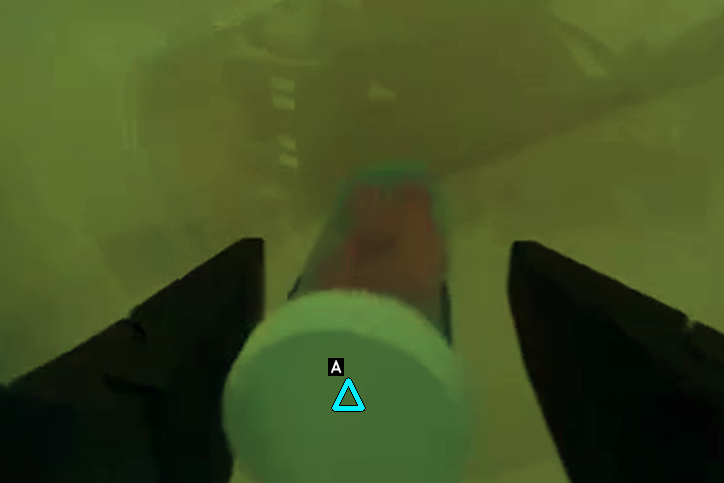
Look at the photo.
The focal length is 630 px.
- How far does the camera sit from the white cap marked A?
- 0.066 m
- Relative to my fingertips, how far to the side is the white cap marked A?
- left by 0.009 m
